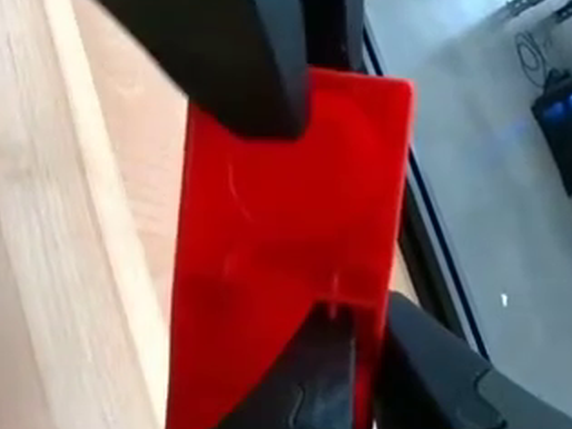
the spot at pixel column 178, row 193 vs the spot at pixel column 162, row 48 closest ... The spot at pixel column 162, row 48
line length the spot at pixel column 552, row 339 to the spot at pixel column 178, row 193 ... 233 cm
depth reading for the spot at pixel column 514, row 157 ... 256 cm
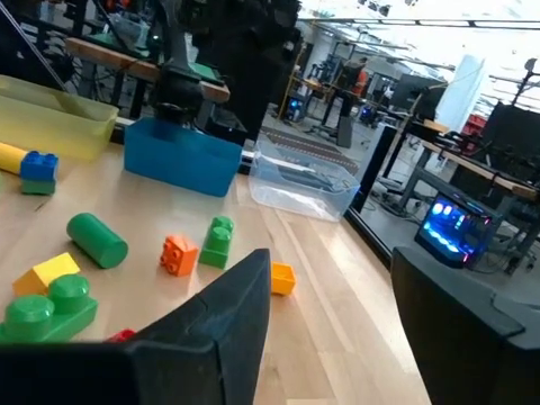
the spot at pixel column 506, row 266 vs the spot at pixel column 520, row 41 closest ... The spot at pixel column 506, row 266
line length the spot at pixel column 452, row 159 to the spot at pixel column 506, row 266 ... 120 cm
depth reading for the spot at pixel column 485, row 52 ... 438 cm
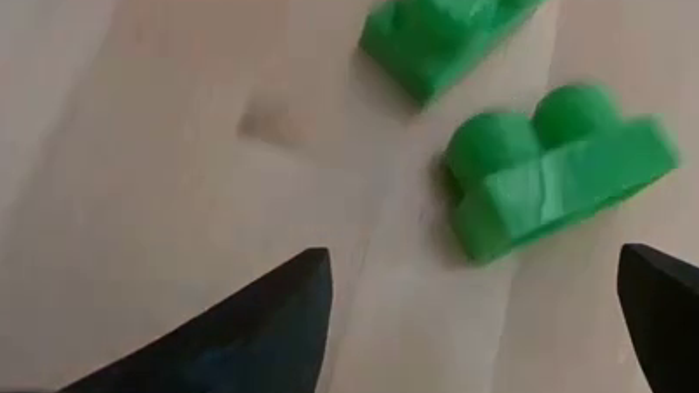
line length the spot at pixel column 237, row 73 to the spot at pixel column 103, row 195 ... 5 cm
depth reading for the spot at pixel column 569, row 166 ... 15 cm
